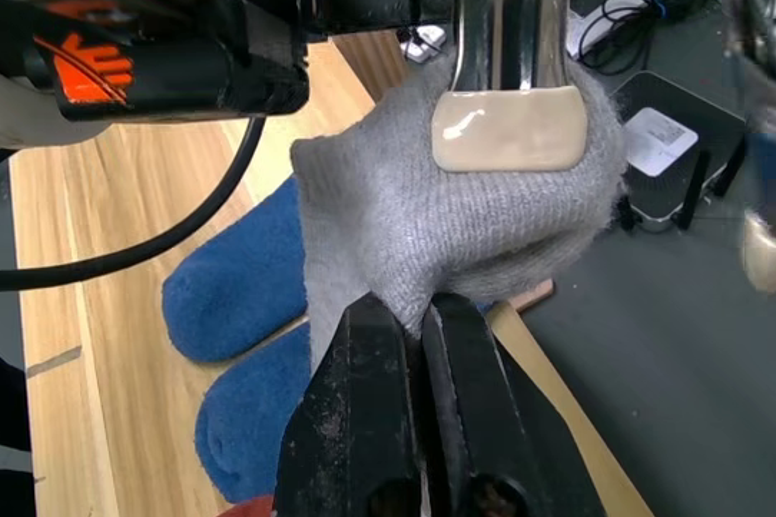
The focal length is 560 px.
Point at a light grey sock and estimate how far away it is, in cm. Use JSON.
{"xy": [404, 229], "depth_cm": 8.8}
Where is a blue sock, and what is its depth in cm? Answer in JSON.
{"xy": [235, 291], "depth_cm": 32.8}
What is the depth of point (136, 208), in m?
0.40
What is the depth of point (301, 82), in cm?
11.3
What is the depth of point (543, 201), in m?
0.08
